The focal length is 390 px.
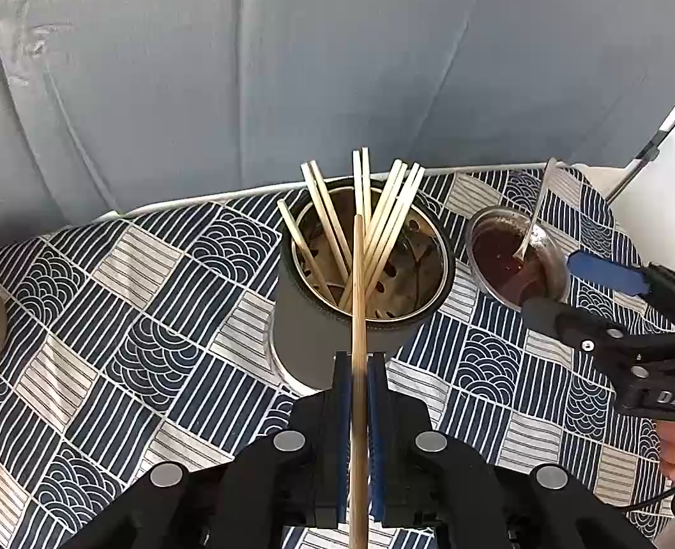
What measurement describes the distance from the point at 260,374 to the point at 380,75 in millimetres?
291

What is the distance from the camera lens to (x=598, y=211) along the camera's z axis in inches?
21.92

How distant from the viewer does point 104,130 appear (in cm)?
28.0

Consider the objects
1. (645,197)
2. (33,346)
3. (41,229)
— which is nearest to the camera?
(33,346)

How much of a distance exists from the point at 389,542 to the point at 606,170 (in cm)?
76.5

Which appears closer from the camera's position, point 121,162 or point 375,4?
point 375,4

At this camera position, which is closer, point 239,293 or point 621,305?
point 239,293

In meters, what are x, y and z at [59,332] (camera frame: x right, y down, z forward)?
(-0.267, 0.057, 0.306)

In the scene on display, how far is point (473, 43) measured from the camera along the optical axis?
1.033 ft

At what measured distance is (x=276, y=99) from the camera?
0.32 metres

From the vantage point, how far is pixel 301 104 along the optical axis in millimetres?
334

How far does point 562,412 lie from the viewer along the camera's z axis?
0.36m

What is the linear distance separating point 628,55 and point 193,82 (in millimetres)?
531

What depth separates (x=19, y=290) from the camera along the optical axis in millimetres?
316

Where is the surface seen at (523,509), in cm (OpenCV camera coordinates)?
(3.7, 4.8, 6.2)

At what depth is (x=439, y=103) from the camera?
382mm

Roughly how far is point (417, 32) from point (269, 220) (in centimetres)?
24.2

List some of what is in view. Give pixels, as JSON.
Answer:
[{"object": "chopstick", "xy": [357, 297]}]
